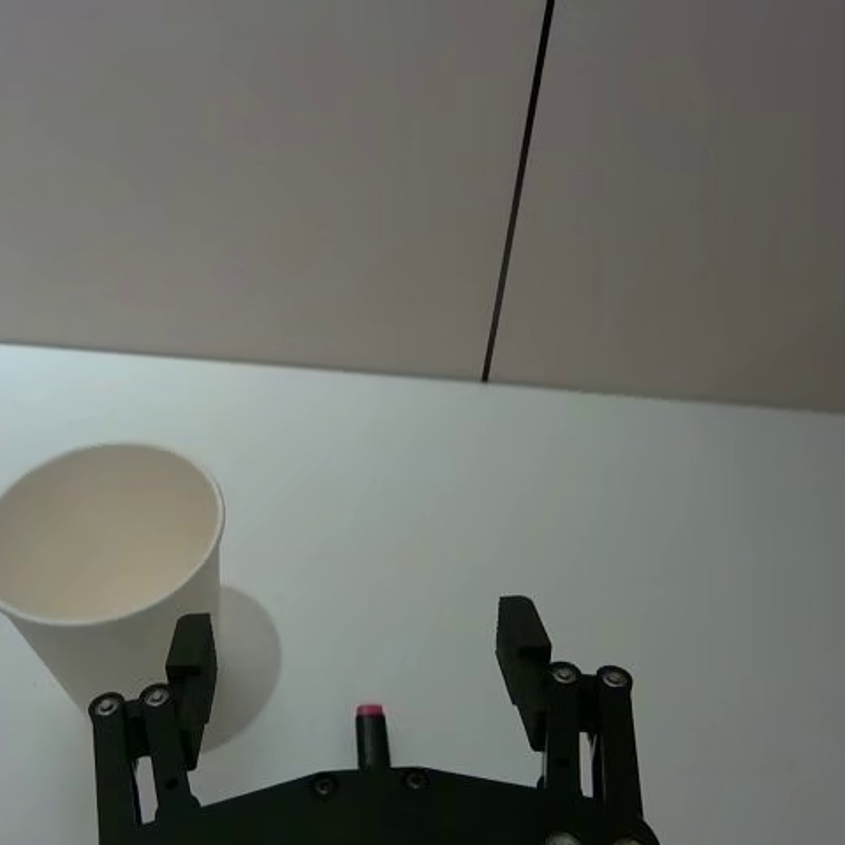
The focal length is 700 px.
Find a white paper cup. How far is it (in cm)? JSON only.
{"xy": [99, 546], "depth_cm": 30.1}
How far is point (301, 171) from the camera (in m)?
0.418
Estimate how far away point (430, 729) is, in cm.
31.8
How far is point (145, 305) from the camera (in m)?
0.496
